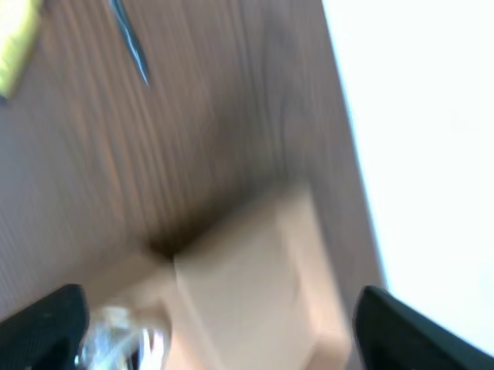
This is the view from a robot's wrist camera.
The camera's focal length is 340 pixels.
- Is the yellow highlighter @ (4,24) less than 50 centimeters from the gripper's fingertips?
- Yes.
